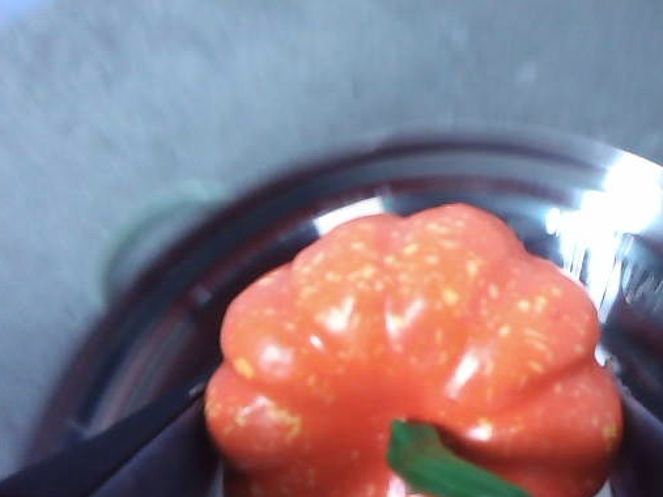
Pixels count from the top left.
quick one: wrist camera frame, up or down for the fingers to point at the orange-red pumpkin at (416, 364)
A) up
B) down
A
how far away is the orange-red pumpkin at (416, 364) from the camera in this shot
A) 10 cm
B) 5 cm
A
